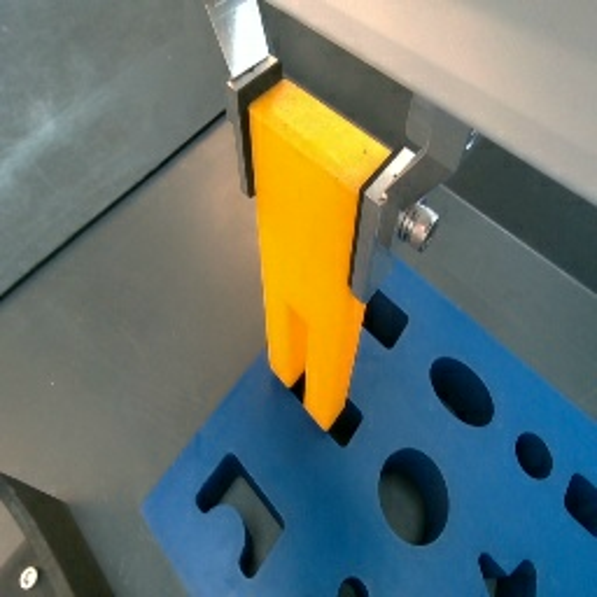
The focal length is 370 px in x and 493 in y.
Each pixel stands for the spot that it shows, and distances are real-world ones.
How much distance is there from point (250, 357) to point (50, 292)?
0.659 feet

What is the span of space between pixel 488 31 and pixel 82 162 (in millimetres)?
402

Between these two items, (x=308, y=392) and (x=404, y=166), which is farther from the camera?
(x=308, y=392)

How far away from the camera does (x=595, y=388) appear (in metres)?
0.30

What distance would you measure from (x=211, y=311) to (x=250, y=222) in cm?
8.6

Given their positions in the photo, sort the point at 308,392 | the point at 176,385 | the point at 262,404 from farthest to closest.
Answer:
the point at 176,385
the point at 262,404
the point at 308,392

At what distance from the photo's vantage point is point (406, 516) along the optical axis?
260 mm

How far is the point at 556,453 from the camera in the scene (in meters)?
0.23

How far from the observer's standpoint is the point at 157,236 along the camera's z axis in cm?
36.9

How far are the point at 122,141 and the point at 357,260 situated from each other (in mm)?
356

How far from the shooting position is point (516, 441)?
0.800 ft

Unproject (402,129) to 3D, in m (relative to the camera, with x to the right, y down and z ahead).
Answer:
(0.124, -0.142, 0.405)

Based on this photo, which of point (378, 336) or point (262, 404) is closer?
point (262, 404)

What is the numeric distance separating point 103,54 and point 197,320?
9.57 inches

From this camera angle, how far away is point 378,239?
0.369ft

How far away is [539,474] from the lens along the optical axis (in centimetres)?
23.7

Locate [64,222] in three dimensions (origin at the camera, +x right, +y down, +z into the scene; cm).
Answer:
(-22.8, -5.7, 36.2)

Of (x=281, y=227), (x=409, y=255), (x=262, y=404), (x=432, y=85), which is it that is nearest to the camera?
(x=432, y=85)

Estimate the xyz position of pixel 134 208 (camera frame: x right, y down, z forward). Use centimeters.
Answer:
(-16.8, -7.2, 38.5)

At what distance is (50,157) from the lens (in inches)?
14.06

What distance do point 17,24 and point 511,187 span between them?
1.606ft

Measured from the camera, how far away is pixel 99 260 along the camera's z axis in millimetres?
358

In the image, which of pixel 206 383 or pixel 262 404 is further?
pixel 206 383
